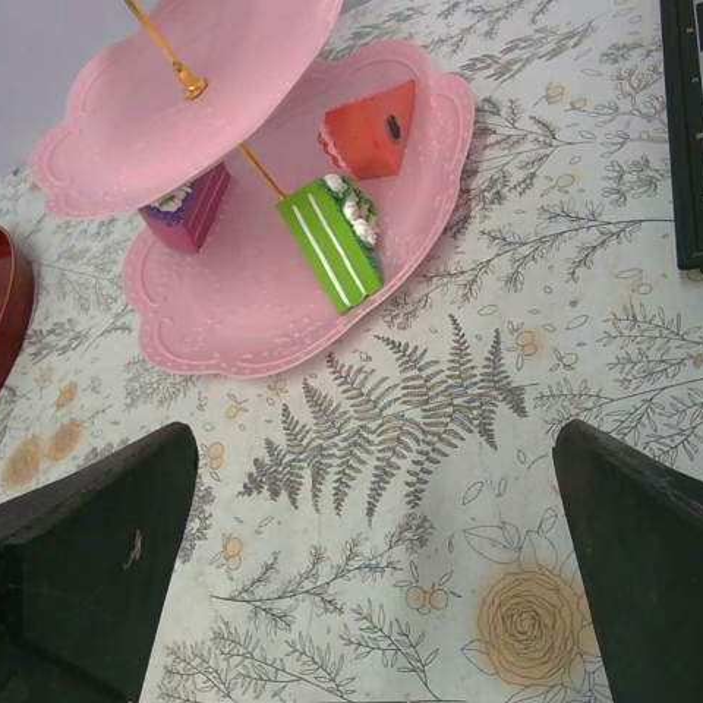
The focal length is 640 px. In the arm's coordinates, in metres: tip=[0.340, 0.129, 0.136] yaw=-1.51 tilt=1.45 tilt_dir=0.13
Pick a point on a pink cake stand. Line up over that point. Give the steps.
Pink cake stand: pixel (232, 303)
Going straight down, the gripper lands at: (537, 562)
Error right in the image ~ -0.172 m
Error up in the image ~ 0.182 m
Image right, in the arm's axes = (cos(yaw), sin(yaw)) = (cos(-1.51), sin(-1.51)) = (0.061, -0.998)
Image up, in the arm's axes = (-sin(yaw), cos(yaw)) = (0.998, 0.061)
Move = error right * image right + error up * image up = -0.172 * (0.061, -0.998) + 0.182 * (0.998, 0.061) = (0.171, 0.183) m
New position = tip + move = (0.340, 0.129) + (0.171, 0.183) = (0.511, 0.312) m
Length of the move = sqrt(0.171**2 + 0.183**2) = 0.250 m
Lined up to begin with (within 0.02 m)? 0.250 >= 0.02, so no
